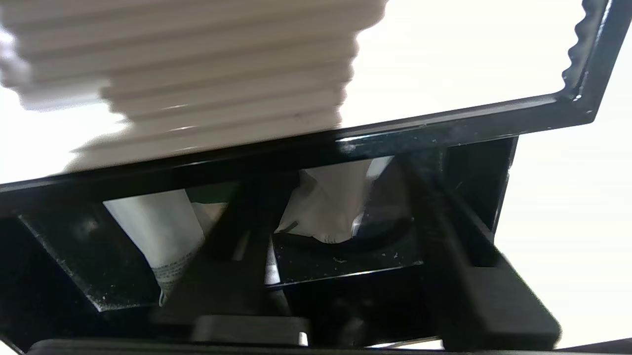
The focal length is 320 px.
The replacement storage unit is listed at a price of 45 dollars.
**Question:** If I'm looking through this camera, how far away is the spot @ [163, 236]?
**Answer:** 14.8 cm or so.

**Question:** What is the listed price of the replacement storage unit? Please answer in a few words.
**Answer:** 45 dollars

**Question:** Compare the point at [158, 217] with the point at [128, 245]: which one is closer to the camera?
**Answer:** The point at [158, 217] is nearer the lens.

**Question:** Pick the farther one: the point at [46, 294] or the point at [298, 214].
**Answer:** The point at [46, 294] is more distant.

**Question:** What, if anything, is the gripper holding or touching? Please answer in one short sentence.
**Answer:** The gripper's fingers are near a pale, crumpled item, but it is not clear whether they are touching it.

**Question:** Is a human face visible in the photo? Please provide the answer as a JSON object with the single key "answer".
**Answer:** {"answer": "no"}

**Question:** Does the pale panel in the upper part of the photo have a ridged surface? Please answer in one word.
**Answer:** Yes

